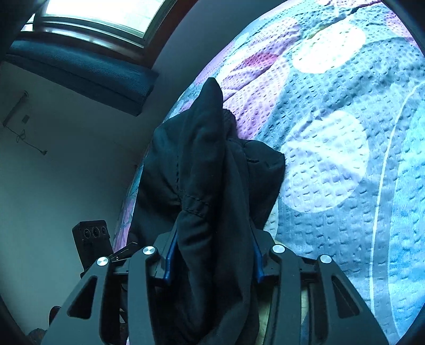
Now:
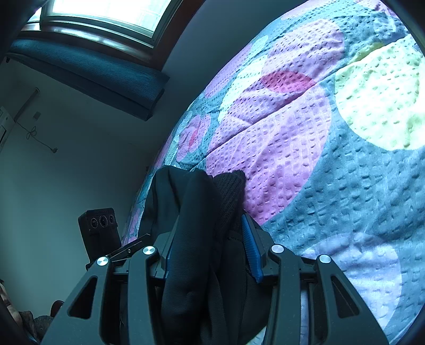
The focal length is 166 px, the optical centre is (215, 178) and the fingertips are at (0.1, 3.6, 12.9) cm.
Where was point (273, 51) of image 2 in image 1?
[252, 42]
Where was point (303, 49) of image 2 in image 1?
[273, 38]
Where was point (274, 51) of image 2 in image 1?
[253, 42]
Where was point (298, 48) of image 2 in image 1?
[269, 38]
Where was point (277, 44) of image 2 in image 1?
[255, 37]
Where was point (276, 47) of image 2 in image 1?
[254, 39]
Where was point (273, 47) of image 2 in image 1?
[253, 39]
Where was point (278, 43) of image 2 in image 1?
[256, 36]
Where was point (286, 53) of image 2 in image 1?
[261, 42]
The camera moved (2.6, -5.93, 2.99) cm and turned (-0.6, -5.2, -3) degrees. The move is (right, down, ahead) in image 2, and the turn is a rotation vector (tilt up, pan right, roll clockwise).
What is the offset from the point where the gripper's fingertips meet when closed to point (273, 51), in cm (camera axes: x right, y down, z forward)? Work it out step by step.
Same point in image 1: (252, 42)
Lens distortion: too large to triangulate
Depth by eye ≈ 17.7 cm
Right of the camera ≈ 8.4 cm
Down from the camera ≈ -18.4 cm
From the fingertips = (right, down, depth) - fingertips = (8.4, -18.4, 17.7) - (0.1, 3.6, 12.9) = (8.3, -22.0, 4.8) cm
Between the fingers? no
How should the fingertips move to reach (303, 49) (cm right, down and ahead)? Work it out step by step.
Same point in image 1: (273, 38)
Lens distortion: too large to triangulate
Depth by eye ≈ 11.9 cm
Right of the camera ≈ 9.6 cm
Down from the camera ≈ -14.1 cm
From the fingertips = (right, down, depth) - fingertips = (9.6, -14.1, 11.9) - (0.1, 3.6, 12.9) = (9.5, -17.7, -1.0) cm
Between the fingers? no
